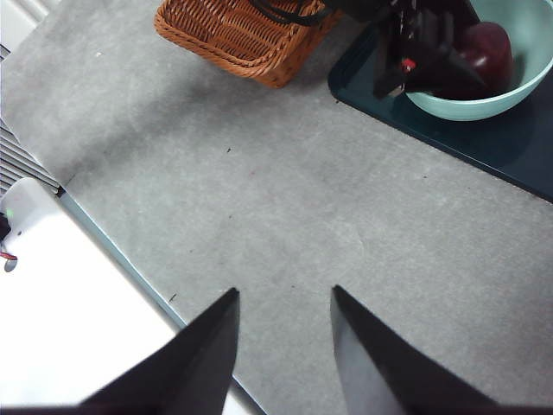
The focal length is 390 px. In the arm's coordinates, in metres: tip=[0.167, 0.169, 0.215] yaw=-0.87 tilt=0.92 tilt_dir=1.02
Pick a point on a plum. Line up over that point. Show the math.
Plum: at (488, 47)
Where the gripper would land: (381, 364)
Error right in the image: about 0.108 m
Error up in the image: about 0.204 m
Image right, in the arm's axes = (cos(yaw), sin(yaw)) = (cos(-0.87), sin(-0.87)) = (0.645, -0.764)
Image up, in the arm's axes = (-sin(yaw), cos(yaw)) = (0.764, 0.645)
Move = error right * image right + error up * image up = 0.108 * (0.645, -0.764) + 0.204 * (0.764, 0.645) = (0.226, 0.049) m
New position = tip + move = (0.167, 0.169) + (0.226, 0.049) = (0.393, 0.218) m
Length of the move = sqrt(0.226^2 + 0.049^2) = 0.231 m
Already lined up (within 0.02 m)? 0.231 >= 0.02, so no
